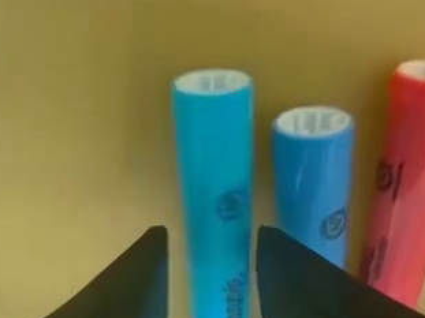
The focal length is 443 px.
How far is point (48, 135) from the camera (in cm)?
11.7
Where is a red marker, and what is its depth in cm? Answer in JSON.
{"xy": [422, 175], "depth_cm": 10.2}
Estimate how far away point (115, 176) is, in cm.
12.2
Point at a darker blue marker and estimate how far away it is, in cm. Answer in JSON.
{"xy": [314, 182], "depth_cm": 10.2}
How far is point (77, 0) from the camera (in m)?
0.101
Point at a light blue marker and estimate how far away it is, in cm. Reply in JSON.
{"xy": [213, 243], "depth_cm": 10.7}
